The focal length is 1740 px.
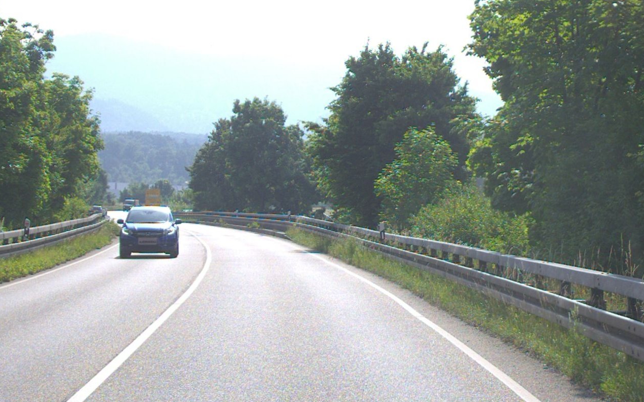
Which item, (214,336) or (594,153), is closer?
(214,336)

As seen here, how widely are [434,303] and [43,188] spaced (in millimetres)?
31998

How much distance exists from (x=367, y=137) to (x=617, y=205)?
40.8 m

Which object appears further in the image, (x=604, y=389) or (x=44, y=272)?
(x=44, y=272)

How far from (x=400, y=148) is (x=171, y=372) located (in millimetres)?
49320

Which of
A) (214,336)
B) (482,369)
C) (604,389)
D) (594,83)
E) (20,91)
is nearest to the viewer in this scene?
(604,389)

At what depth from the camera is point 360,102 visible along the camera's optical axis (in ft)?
223

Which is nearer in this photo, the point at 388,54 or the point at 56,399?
the point at 56,399

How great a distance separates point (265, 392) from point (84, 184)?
5879 centimetres

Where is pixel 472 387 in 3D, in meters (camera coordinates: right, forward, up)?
(1.37, 15.92, -1.69)

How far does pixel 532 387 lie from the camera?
1581 cm

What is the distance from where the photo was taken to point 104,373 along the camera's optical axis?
17.1 metres

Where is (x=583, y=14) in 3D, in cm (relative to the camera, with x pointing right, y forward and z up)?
(442, 2952, 314)

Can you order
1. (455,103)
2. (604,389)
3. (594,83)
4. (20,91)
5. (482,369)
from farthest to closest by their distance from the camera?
(455,103), (20,91), (594,83), (482,369), (604,389)

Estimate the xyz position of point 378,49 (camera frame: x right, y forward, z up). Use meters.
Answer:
(2.20, 68.53, 5.90)

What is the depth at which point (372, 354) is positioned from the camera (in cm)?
1964

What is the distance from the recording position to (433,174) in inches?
2257

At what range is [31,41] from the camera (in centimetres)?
5152

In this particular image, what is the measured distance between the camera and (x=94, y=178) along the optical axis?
74.0 m

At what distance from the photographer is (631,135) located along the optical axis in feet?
89.1

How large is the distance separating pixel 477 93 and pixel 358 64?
199 inches

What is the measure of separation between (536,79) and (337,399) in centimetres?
1566

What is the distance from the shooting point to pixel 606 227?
2728 cm
